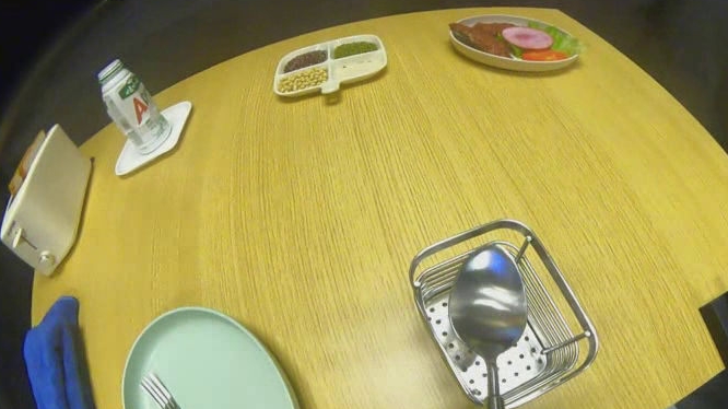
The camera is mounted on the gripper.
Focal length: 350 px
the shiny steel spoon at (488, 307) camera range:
14.1 centimeters
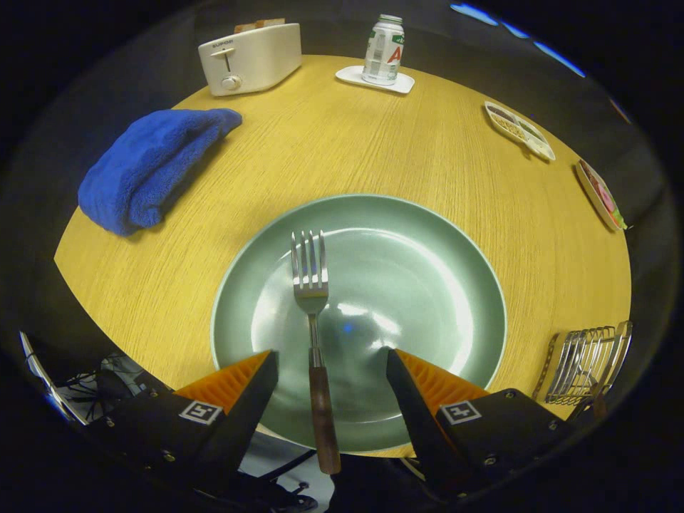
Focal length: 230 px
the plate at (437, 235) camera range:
16.3 centimeters
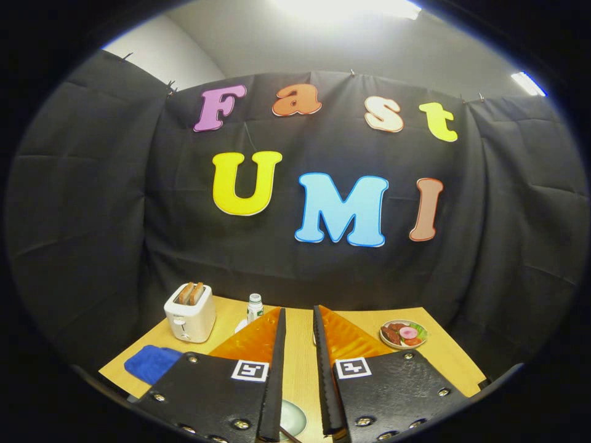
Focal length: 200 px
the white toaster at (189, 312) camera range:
43.6 centimeters
